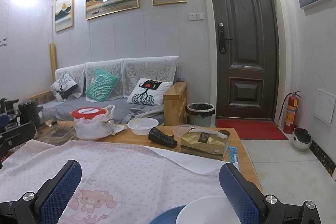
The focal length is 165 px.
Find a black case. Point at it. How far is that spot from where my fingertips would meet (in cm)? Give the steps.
Where the fingertips would meet: at (147, 162), depth ≈ 12.9 cm
Black case: at (163, 137), depth ≈ 57.0 cm
Ahead = object depth − fingertip depth = 57.0 − 12.9 = 44.1 cm
Right of the fingertips ≈ 5.8 cm
Down from the fingertips ≈ 3.9 cm
Total distance = √(ahead² + right² + down²) = √(44.1² + 5.8² + 3.9²) = 44.7 cm
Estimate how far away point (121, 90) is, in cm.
177.5
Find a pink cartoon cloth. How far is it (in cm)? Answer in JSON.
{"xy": [122, 174], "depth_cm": 42.5}
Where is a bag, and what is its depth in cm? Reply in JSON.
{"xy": [90, 120], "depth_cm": 61.5}
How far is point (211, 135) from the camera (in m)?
0.467
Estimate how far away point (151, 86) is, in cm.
155.7
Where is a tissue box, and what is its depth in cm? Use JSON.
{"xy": [203, 142], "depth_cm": 46.4}
